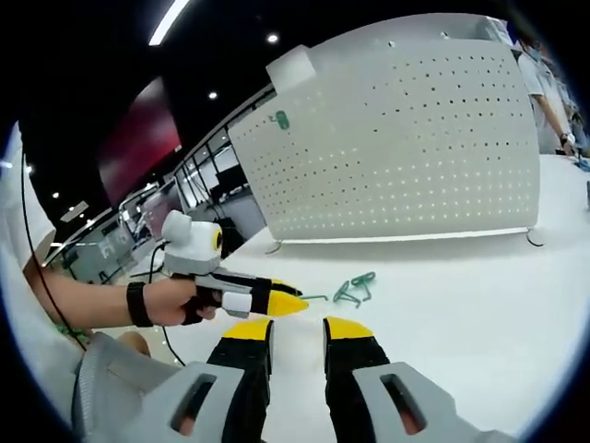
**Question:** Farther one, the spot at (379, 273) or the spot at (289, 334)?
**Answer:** The spot at (379, 273).

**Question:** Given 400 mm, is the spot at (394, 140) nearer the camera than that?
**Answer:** Yes.

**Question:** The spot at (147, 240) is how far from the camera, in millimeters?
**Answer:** 3186 mm.

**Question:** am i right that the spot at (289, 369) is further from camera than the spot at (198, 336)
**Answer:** No.

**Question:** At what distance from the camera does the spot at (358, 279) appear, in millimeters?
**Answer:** 307 mm.

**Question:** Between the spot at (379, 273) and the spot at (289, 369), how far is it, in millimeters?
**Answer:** 219 mm.

